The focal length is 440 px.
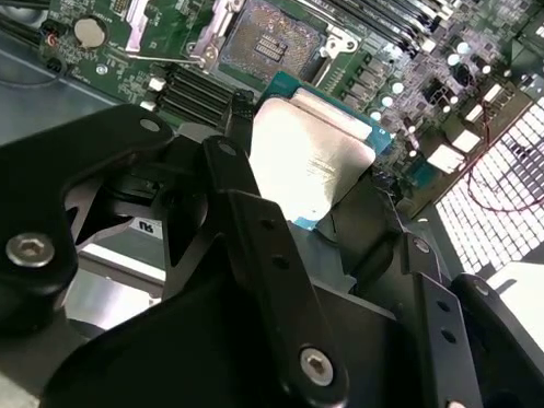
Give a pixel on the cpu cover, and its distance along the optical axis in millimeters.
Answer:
(174, 10), 281 millimeters

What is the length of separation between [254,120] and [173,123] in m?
0.21

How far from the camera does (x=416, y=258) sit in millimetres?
113

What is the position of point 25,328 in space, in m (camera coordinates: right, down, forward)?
(-0.035, 0.018, 0.061)

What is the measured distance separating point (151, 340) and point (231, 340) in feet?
0.04

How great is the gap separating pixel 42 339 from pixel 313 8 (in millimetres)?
268

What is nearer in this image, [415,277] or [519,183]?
[415,277]

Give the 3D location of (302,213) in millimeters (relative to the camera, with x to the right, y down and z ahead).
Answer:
(11, 4, 162)

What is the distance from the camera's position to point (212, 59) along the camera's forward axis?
0.29 meters

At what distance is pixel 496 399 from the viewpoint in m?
0.09

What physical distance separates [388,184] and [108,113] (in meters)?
0.09

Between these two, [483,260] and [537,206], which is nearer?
[537,206]

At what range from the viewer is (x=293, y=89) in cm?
13.3

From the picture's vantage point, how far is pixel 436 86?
31.1 centimetres

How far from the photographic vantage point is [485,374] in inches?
3.86

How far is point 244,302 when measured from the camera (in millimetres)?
72

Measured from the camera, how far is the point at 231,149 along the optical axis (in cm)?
10.9

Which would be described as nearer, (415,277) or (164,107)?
(415,277)
